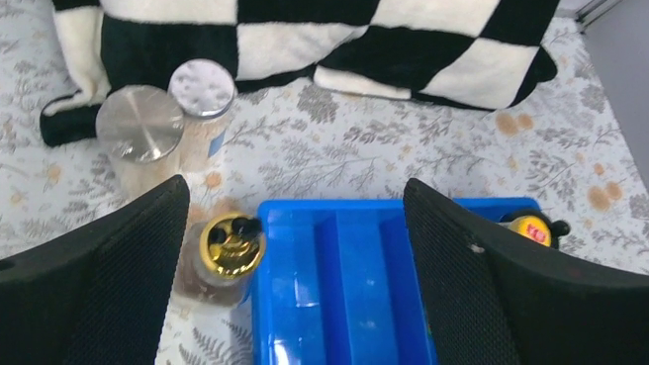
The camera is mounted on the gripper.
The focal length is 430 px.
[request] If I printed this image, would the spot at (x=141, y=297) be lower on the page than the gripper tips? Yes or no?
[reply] Yes.
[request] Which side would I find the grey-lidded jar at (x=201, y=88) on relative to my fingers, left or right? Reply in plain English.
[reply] Should be left.
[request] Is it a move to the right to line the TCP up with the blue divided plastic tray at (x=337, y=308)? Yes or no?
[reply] Yes.
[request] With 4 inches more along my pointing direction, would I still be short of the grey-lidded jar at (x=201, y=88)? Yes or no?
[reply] Yes.
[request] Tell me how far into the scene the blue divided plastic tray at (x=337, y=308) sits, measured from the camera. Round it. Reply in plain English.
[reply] Estimated at 17 inches.
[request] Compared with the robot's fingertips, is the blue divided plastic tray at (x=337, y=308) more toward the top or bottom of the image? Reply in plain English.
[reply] The blue divided plastic tray at (x=337, y=308) is closer to the bottom edge than the robot's fingertips.
